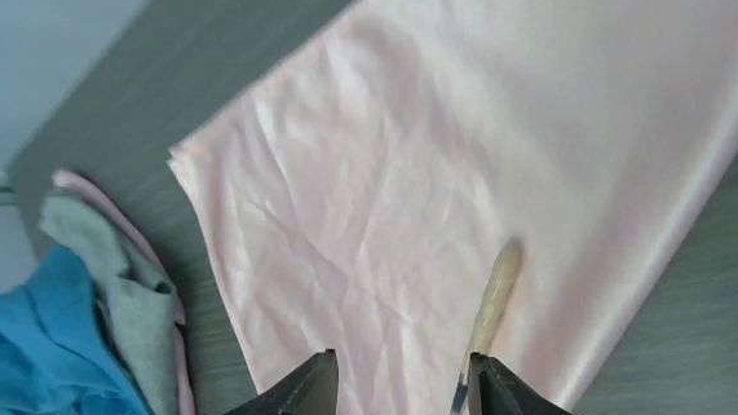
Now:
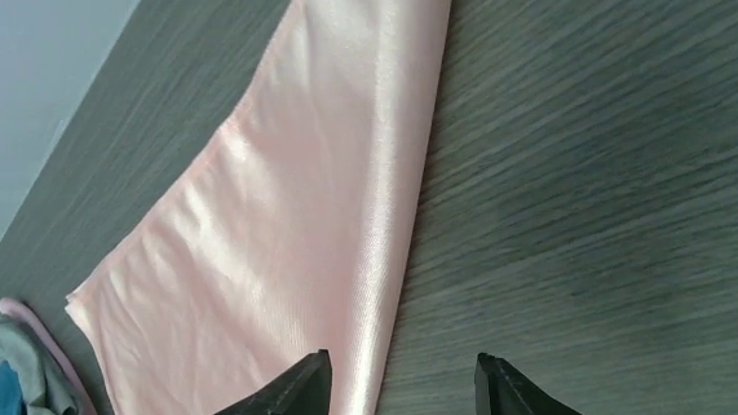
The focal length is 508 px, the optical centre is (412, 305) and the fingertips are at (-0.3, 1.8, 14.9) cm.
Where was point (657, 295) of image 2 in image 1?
out of view
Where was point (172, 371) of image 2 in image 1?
[329, 222]
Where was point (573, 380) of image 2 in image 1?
out of view
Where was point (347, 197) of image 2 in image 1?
out of view
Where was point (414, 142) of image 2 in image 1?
out of view
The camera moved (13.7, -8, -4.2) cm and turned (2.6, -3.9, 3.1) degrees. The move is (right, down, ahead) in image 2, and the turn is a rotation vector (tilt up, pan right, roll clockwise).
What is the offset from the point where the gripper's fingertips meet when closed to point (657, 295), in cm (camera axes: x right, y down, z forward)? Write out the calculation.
Match in image 1: out of view, so can't triangulate
Estimated depth ≈ 14.3 cm
Right of the camera = (x − centre x) × depth / focal length = (657 − 412) × 14.3 / 508 = 6.9 cm
Down from the camera = (y − centre y) × depth / focal length = (295 − 305) × 14.3 / 508 = -0.3 cm
Offset = (right, down, depth) − fingertips = (6.9, -0.3, 14.3) − (-0.3, 1.8, 14.9) = (7.2, -2.1, -0.6) cm
Between the fingers? no
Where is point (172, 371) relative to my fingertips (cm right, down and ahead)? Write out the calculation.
Match in image 1: (329, 222)
Lens distortion: small
Without the rotation = (329, 222) rotated by (-2.6, 3.9, -3.1) degrees = (361, 250)
Disparity in x = 361 − 172 = 189 px
Pixels from centre = 361 − 412 = -51 px
Depth = (focal length × move right − pixels from centre × move ahead) / disparity = (508 × 13.7 − (-51) × (-4.2)) / 189 = (6959.6 − 214.2) / 189 = 6745.4 / 189 = 35.7 cm
Right of the camera = (x − centre x) × depth / focal length = (172 − 412) × 35.7 / 508 = -16.9 cm
Down from the camera = (y − centre y) × depth / focal length = (371 − 305) × 35.7 / 508 = 4.6 cm
Offset = (right, down, depth) − fingertips = (-16.9, 4.6, 35.7) − (-0.3, 1.8, 14.9) = (-16.6, 2.8, 20.8) cm
Between the fingers? no
